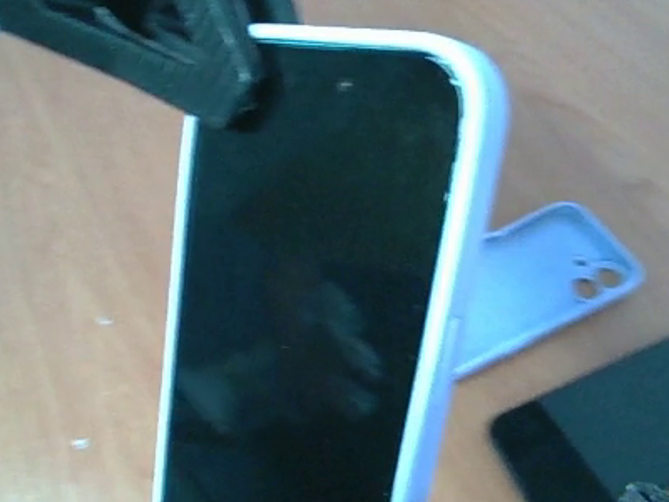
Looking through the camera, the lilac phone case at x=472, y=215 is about 12 cm away.
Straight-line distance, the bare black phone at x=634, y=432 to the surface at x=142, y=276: 31 cm.
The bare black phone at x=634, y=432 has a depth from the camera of 36 cm.
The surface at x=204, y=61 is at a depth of 14 cm.
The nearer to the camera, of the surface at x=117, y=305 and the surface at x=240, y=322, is the surface at x=240, y=322.
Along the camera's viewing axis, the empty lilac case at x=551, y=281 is 42 cm out.
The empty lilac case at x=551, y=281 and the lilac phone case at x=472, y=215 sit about 33 cm from each other.
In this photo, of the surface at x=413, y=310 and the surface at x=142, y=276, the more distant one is the surface at x=142, y=276.
